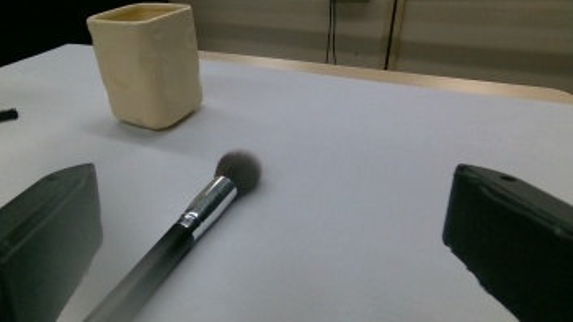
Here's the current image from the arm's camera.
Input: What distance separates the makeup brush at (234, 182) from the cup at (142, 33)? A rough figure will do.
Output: ~15cm
